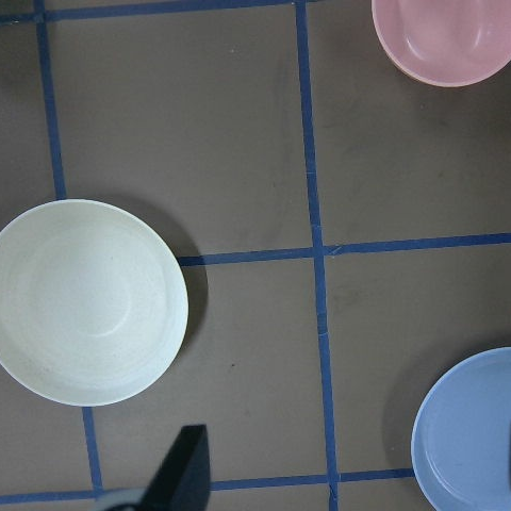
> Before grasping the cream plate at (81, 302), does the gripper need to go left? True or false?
True
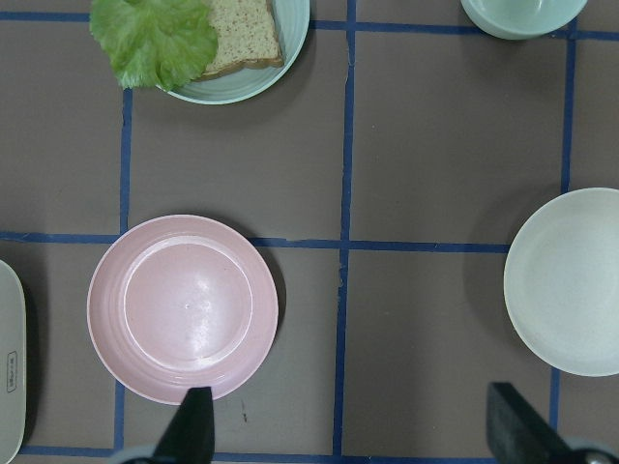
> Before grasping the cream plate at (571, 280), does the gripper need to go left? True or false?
False
